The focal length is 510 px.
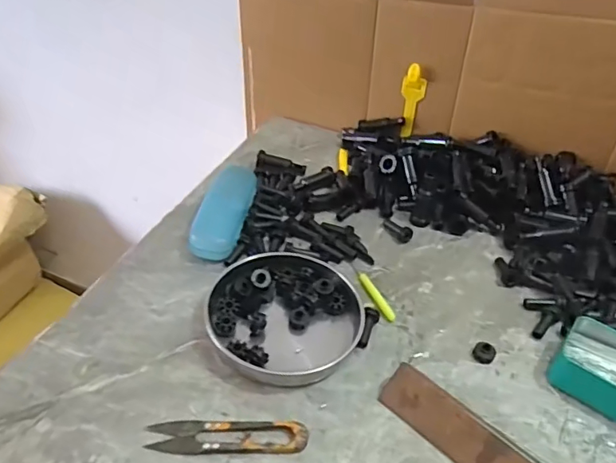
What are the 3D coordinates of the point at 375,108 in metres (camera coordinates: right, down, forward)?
(0.101, -0.184, 0.768)

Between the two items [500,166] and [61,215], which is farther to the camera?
[61,215]

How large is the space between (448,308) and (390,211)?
15.5 cm

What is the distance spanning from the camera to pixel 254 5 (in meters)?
0.75

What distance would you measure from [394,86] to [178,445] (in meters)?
0.56

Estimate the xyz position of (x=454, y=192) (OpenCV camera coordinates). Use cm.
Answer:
(17.9, -4.7, 62.9)

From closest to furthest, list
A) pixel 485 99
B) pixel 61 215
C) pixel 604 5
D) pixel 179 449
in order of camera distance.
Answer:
pixel 179 449 → pixel 604 5 → pixel 485 99 → pixel 61 215

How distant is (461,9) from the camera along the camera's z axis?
651 mm

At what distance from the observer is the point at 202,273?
52.4 centimetres

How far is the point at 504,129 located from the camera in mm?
720

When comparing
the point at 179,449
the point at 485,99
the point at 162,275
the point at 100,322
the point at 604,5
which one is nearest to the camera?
the point at 179,449

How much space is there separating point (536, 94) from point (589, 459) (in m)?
0.46

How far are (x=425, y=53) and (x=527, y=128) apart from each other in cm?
17.4

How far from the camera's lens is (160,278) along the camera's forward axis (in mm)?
505

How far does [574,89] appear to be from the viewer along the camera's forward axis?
2.159 feet

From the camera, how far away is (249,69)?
815mm

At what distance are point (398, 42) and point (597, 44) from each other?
0.775ft

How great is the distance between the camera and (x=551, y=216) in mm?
619

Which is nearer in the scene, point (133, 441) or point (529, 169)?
point (133, 441)

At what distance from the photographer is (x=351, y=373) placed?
44.7 centimetres

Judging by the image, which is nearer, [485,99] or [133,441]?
[133,441]

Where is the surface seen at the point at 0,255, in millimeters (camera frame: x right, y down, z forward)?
(-655, 52, 1066)

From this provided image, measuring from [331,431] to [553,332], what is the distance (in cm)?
25.3
